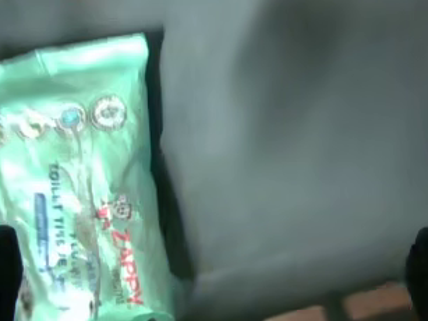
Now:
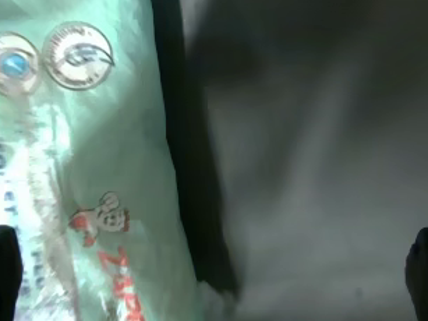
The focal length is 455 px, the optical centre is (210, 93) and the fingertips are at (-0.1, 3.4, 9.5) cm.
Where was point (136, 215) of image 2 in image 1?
[136, 208]
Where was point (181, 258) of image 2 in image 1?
[160, 243]
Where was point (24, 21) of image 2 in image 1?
[76, 94]
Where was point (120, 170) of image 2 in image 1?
[128, 181]
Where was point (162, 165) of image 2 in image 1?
[149, 182]
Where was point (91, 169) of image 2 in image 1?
[112, 179]
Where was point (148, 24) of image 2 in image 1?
[145, 98]
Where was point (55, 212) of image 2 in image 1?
[89, 205]
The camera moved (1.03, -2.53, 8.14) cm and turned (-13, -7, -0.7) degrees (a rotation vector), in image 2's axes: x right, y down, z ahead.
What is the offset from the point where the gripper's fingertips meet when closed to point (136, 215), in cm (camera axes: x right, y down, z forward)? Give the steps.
Same point in image 1: (136, 208)
Lens distortion: small
Without the rotation = (136, 208) rotated by (13, 7, 0.7) degrees = (193, 101)
Shift in y = 101 - 215 = -114 px
Pixels from centre = 101 - 93 = 8 px
Depth = (focal length · move down - pixels from centre · move ahead) / shift = (455 · (-2.53) - 8 · 8.14) / (-114) = (-1151.15 - 65.12) / (-114) = -1216.27 / (-114) = 10.7 cm
Right of the camera = (x - centre x) · depth / focal length = (136 - 210) · 10.7 / 455 = -1.7 cm
Down from the camera = (y - centre y) · depth / focal length = (215 - 93) · 10.7 / 455 = 2.9 cm
Offset = (right, down, depth) - fingertips = (-1.7, 2.9, 10.7) - (-0.1, 3.4, 9.5) = (-1.6, -0.5, 1.2) cm
If I closed now, would that point be between the fingertips? maybe
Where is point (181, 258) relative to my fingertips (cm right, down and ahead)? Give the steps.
Same point in image 1: (160, 243)
Lens distortion: small
Without the rotation = (160, 243) rotated by (13, 7, 0.7) degrees = (216, 134)
Shift in y = 134 - 258 = -124 px
Pixels from centre = 134 - 93 = 41 px
Depth = (focal length · move down - pixels from centre · move ahead) / shift = (455 · (-2.53) - 41 · 8.14) / (-124) = (-1151.15 - 333.74) / (-124) = -1484.89 / (-124) = 12.0 cm
Right of the camera = (x - centre x) · depth / focal length = (181 - 210) · 12.0 / 455 = -0.8 cm
Down from the camera = (y - centre y) · depth / focal length = (258 - 93) · 12.0 / 455 = 4.4 cm
Offset = (right, down, depth) - fingertips = (-0.8, 4.4, 12.0) - (-0.1, 3.4, 9.5) = (-0.7, 1.0, 2.5) cm
If I closed now, would that point be between the fingertips? no
